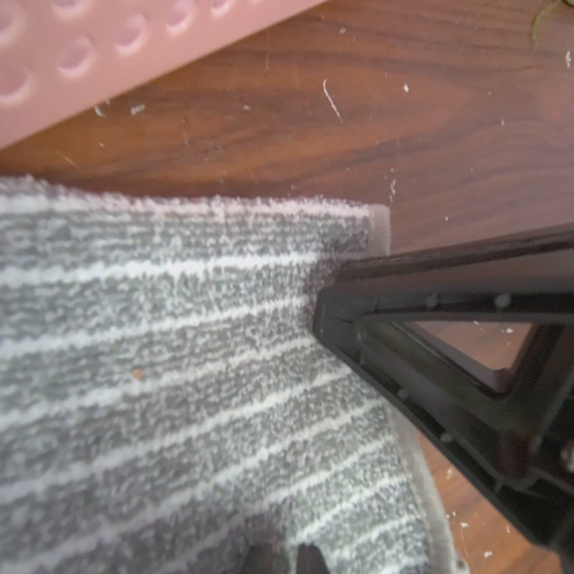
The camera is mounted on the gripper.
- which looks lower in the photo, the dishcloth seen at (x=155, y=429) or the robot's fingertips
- the robot's fingertips
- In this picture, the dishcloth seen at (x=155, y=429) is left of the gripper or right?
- left
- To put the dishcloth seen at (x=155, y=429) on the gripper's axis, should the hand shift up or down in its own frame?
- up
